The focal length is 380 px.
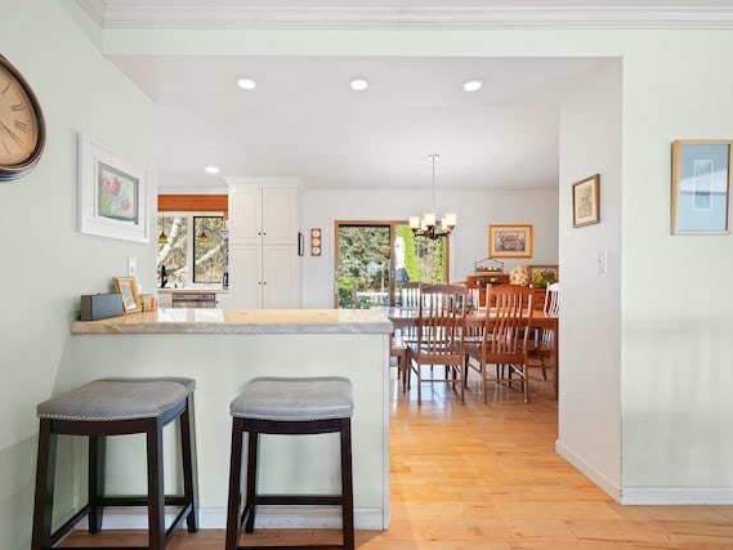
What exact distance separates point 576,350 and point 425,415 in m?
1.25

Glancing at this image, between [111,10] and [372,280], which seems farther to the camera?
[372,280]

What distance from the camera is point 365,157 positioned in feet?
13.0

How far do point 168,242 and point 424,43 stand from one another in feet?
15.9

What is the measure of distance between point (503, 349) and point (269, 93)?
2.72 metres

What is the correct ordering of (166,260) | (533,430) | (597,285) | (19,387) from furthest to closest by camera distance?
(166,260)
(533,430)
(597,285)
(19,387)

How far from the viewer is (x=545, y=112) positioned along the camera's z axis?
278cm

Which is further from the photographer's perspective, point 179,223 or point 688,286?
point 179,223

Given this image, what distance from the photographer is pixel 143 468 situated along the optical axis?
5.38ft

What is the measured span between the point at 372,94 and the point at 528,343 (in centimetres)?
260

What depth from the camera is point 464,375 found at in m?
3.43

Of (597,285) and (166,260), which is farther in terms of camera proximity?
(166,260)

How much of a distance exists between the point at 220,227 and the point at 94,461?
4.34 meters

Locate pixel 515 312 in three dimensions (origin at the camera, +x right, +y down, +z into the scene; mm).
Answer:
(1275, 320, 3266)

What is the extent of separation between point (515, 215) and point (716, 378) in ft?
13.3

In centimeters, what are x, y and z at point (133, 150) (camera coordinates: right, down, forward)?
(-132, -71, 212)

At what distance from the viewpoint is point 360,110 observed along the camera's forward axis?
9.04 ft

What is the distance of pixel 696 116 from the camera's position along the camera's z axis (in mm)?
1905

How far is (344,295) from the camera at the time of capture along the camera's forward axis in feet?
18.5

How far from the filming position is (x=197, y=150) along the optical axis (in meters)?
3.74

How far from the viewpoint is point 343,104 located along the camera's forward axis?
243 cm

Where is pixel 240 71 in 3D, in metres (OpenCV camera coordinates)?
(-0.68, -1.10, 2.03)

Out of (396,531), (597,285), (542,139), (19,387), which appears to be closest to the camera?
(19,387)
